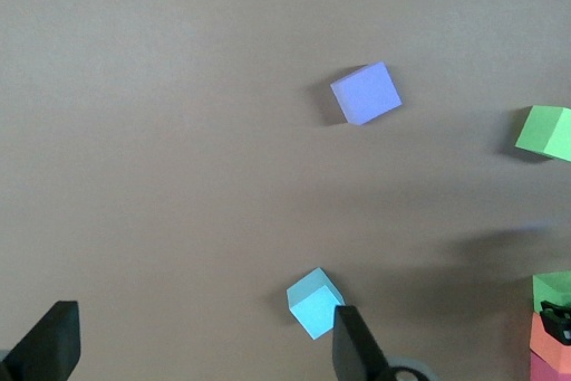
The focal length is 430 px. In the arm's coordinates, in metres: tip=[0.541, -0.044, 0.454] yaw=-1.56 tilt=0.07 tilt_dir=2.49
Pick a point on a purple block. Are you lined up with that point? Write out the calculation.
Purple block: pixel (366, 94)
Going straight down, the gripper lands at: (242, 159)
Offset right in the image ≈ 0.158 m
Offset up in the image ≈ 0.088 m
Image right, in the arm's axes = (cos(yaw), sin(yaw)) = (cos(-1.56), sin(-1.56)) = (0.011, -1.000)
Image up, in the arm's axes = (-sin(yaw), cos(yaw)) = (1.000, 0.011)
Move = offset right × image right + offset up × image up = 0.158 × (0.011, -1.000) + 0.088 × (1.000, 0.011) = (0.090, -0.157) m
New position = tip + move = (0.541, -0.044) + (0.090, -0.157) = (0.631, -0.201) m
Length of the move = √(0.090² + (-0.157)²) = 0.181 m
Lined up (within 0.02 m)? 0.181 ≥ 0.02, so no
